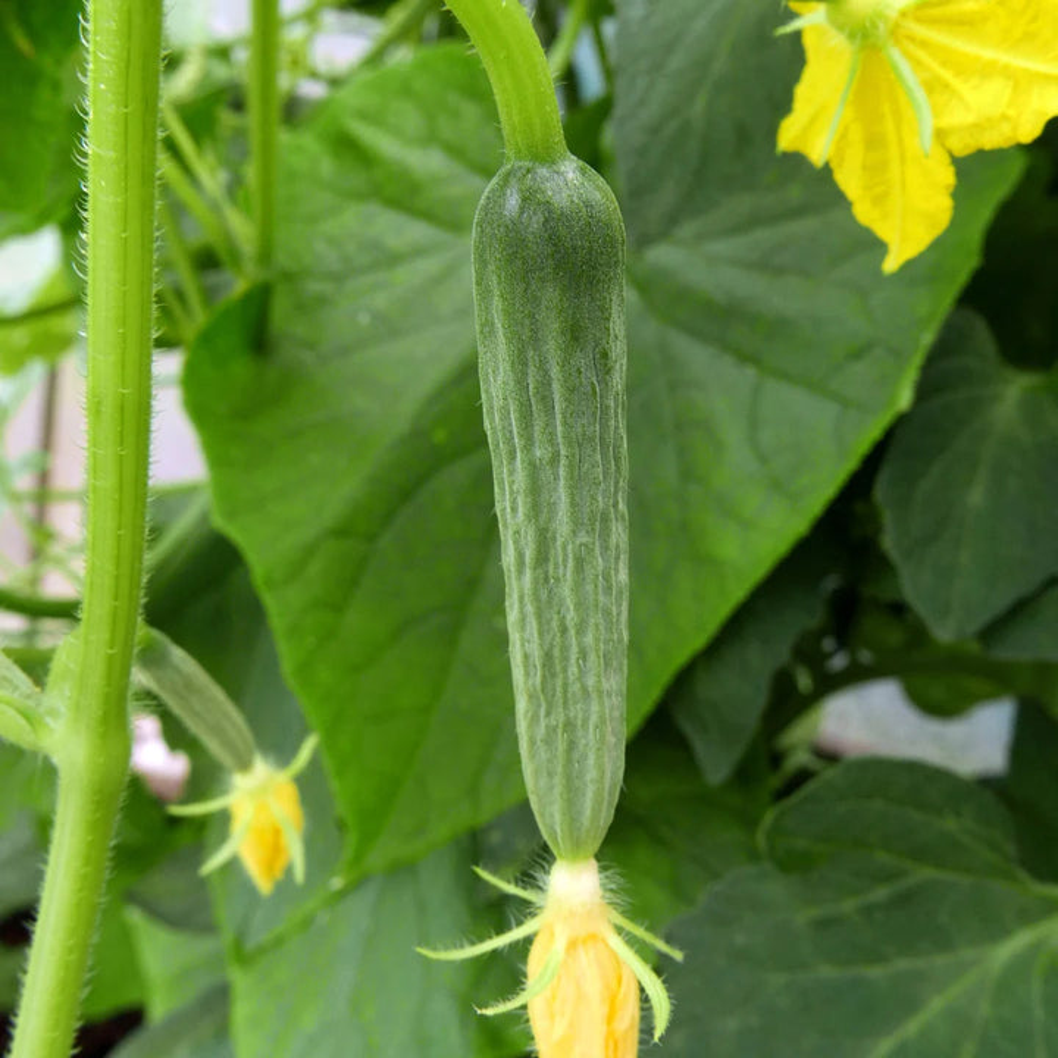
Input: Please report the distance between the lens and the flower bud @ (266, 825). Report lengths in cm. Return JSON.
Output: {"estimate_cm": 25.4}
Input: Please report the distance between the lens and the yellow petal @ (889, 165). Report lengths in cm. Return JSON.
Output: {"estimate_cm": 20.8}
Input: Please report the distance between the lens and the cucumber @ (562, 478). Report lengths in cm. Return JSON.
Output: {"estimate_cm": 18.4}
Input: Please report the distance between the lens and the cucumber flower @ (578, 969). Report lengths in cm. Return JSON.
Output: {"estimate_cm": 18.7}
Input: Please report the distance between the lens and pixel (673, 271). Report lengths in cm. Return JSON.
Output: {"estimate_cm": 31.7}
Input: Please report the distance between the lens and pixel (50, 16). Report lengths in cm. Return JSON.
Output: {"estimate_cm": 33.4}
